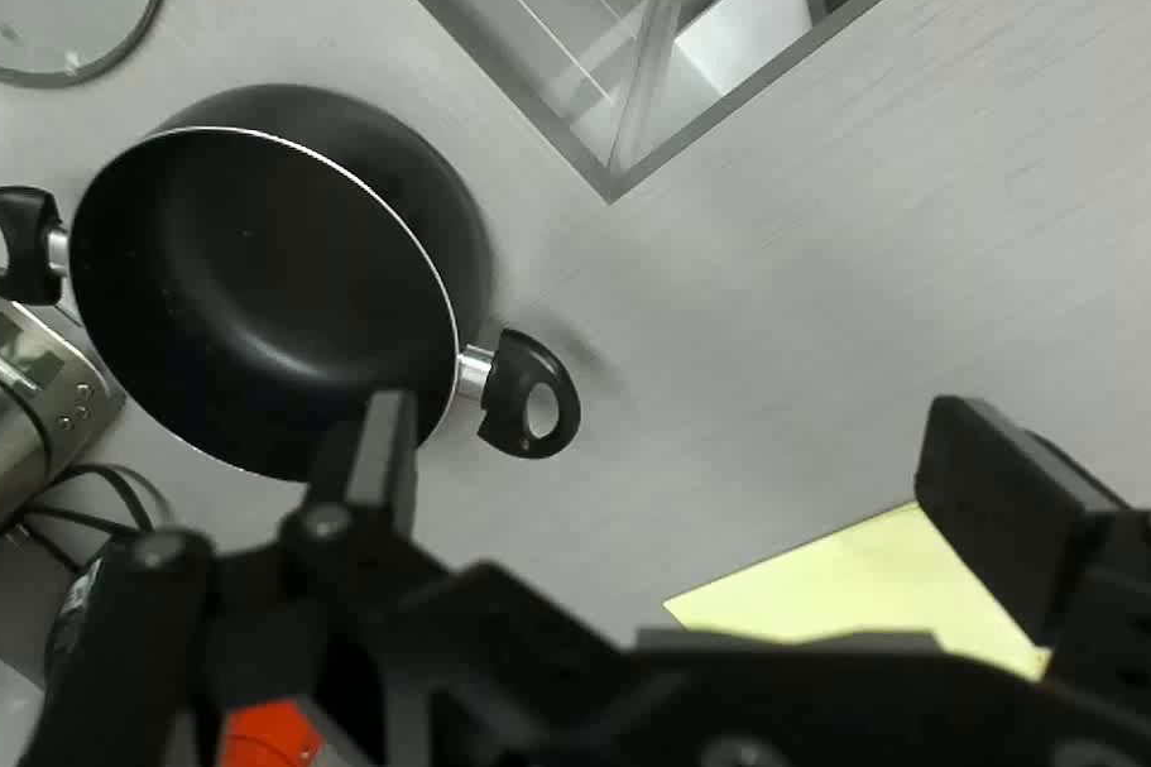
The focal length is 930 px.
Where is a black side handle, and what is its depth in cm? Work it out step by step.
Location: (524, 365)
Edge pixels: (486, 384), (580, 413)
Span in pixels = √((580 − 486)² + (413 − 384)²) = 98 px
Physical span ≈ 5.4 cm
Depth = focal length × physical span / span in pixels = 930 × 5.4 / 98 = 51.2 cm
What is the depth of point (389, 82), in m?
0.547
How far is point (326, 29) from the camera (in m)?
0.538
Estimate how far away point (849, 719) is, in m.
0.087
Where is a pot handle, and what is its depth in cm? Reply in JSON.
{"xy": [19, 207], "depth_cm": 53.5}
